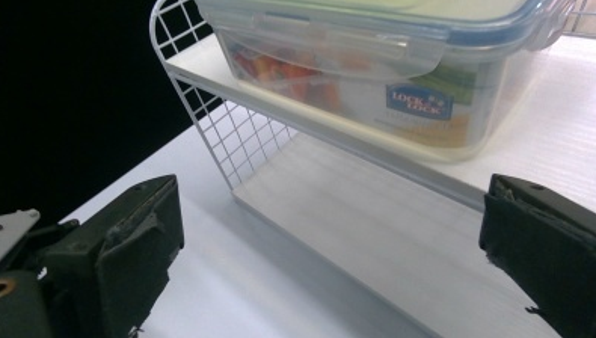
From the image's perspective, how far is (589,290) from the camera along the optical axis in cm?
6.2

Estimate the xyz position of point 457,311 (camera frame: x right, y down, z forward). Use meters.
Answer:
(0.137, 0.122, 0.277)

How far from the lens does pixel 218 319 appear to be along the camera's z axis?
33.8 cm

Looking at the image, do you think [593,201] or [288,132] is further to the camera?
[288,132]

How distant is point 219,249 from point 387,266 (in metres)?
0.20

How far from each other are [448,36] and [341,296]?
0.27m

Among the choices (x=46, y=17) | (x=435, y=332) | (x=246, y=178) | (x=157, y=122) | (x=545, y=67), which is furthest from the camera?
(x=157, y=122)

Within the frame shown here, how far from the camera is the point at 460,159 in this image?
5.99 inches

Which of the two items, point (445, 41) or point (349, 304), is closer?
point (445, 41)

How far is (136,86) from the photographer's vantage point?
0.84 m

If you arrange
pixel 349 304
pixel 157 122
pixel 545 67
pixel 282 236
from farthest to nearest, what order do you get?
pixel 157 122, pixel 282 236, pixel 349 304, pixel 545 67

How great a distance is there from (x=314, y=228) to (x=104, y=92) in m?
0.71

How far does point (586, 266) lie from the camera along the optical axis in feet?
0.20

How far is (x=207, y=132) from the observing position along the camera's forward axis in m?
0.57

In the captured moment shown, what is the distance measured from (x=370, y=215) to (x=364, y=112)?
0.21m

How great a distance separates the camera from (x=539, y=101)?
0.17 metres

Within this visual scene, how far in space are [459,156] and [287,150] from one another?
12.99 inches

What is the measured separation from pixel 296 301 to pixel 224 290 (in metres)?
0.08

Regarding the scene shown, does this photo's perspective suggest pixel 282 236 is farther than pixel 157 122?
No

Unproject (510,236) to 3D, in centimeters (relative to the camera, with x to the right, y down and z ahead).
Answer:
(5.4, 1.7, 8.2)

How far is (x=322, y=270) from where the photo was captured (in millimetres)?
347

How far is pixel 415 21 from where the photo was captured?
11.8cm

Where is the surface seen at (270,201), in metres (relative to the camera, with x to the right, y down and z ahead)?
(-0.033, 0.040, 0.409)
